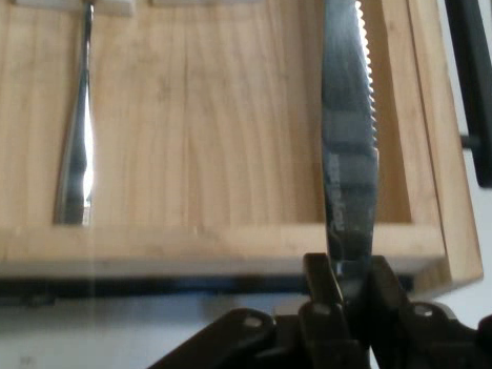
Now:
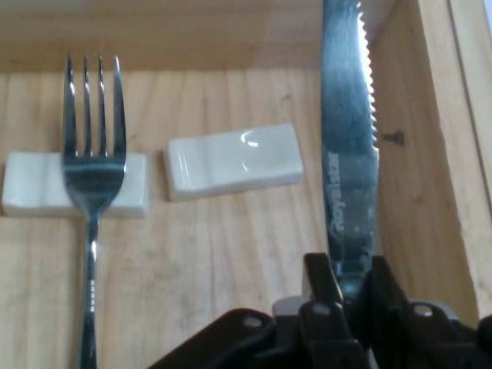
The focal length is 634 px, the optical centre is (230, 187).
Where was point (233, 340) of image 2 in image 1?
on the gripper
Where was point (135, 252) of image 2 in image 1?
[122, 42]
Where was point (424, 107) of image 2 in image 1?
out of view
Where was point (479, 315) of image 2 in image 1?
[389, 49]
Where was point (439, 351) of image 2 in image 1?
on the gripper
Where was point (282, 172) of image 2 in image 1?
out of view
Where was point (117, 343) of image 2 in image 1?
[105, 106]
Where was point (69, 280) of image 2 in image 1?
[68, 57]
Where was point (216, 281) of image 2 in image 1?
[188, 68]
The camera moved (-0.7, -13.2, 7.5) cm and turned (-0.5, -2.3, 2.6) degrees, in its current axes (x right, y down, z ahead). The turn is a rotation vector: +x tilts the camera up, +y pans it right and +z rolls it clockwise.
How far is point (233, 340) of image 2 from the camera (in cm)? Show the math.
Same point in image 1: it moves with the camera, so can't triangulate
Depth by eye ≈ 13.0 cm
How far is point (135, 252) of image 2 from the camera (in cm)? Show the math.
Same point in image 1: (122, 42)
Lens distortion: small
Corrected for the turn = (122, 42) rotated by (0.5, 2.3, -2.6) degrees = (141, 42)
Shift in y = 42 − 252 = -210 px
Pixels from centre = 42 − 187 = -145 px
Depth = (focal length × move down − pixels from centre × move ahead) / shift = (634 × (-13.2) − (-145) × 7.5) / (-210) = (-8368.8 − (-1087.5)) / (-210) = -7281.3 / (-210) = 34.7 cm
